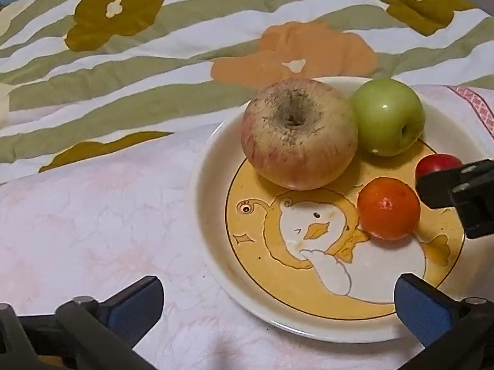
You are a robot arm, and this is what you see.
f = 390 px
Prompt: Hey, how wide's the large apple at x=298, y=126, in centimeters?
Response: 7.1 cm

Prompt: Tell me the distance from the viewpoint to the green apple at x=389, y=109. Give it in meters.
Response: 0.248 m

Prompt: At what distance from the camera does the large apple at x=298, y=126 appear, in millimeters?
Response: 228 mm

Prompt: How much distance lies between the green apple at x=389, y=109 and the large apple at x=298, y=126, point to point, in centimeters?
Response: 6.6 cm

